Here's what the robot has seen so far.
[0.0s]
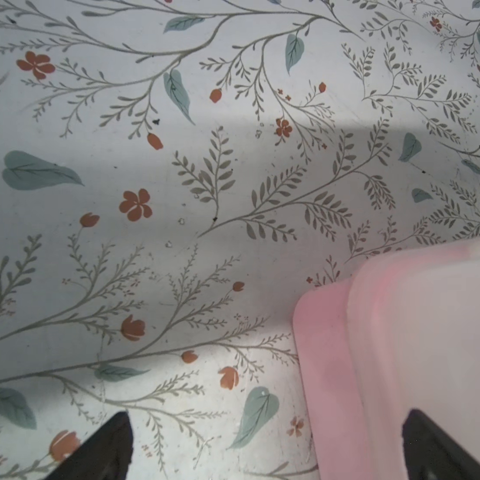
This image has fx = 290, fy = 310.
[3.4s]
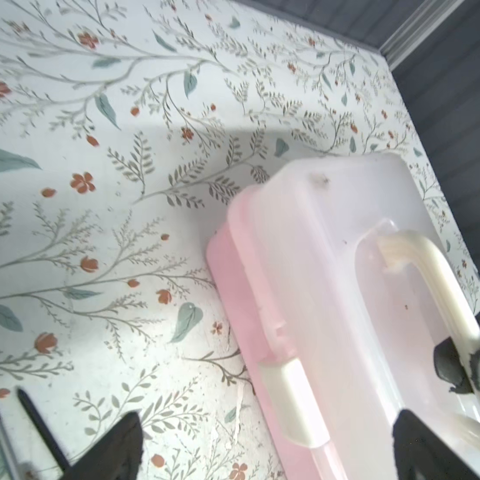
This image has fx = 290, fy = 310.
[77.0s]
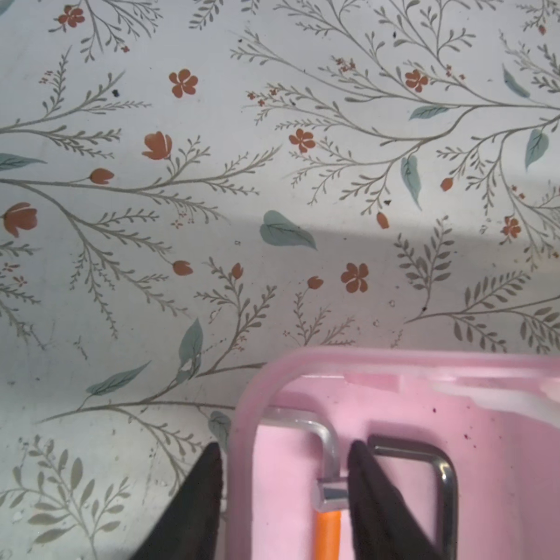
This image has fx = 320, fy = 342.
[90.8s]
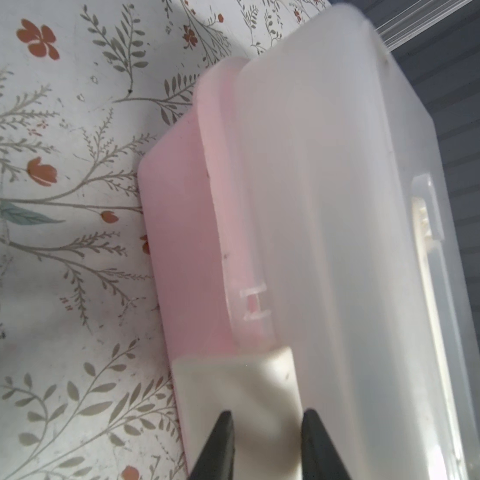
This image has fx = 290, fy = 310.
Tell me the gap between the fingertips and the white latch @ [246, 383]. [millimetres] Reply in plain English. My estimate: 15 mm.
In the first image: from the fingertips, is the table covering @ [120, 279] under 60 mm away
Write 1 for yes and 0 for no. 0
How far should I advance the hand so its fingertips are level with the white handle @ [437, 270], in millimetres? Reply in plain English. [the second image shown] Roughly 69 mm.
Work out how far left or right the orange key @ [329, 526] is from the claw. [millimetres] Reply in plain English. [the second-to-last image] I'd say 21 mm to the right.
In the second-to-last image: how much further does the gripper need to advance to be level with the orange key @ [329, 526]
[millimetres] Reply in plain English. Roughly 16 mm ahead of the tips.
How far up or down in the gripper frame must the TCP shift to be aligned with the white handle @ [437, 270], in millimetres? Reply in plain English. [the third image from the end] 17 mm up in the wrist view.
